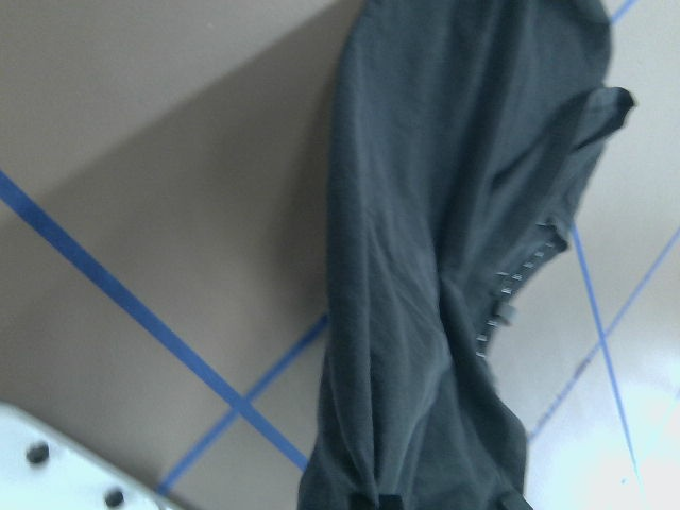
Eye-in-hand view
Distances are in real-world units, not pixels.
the spot at pixel (89, 204) / the spot at pixel (650, 107) distance	66 cm
distance camera to the spot at pixel (89, 204)	27 cm
viewer distance to the spot at pixel (555, 145)	45 cm
the spot at pixel (164, 162) observed depth	28 cm
